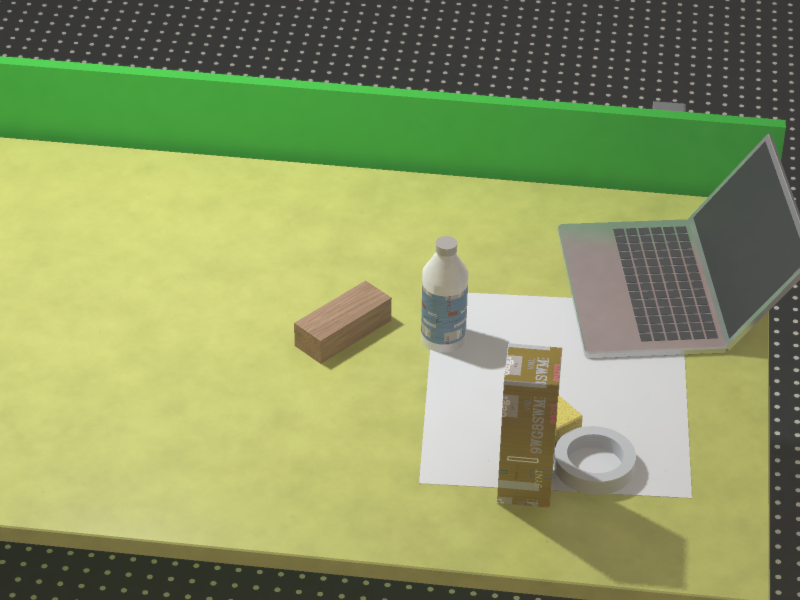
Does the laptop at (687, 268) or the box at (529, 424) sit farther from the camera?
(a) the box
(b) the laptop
(b) the laptop
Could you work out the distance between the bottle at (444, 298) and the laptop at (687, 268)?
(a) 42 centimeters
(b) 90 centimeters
(a) 42 centimeters
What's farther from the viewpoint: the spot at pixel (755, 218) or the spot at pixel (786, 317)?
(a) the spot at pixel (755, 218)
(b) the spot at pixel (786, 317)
(b) the spot at pixel (786, 317)
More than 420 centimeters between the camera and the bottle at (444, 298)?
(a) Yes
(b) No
(b) No
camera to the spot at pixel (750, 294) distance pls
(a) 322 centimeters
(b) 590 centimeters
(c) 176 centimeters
(a) 322 centimeters
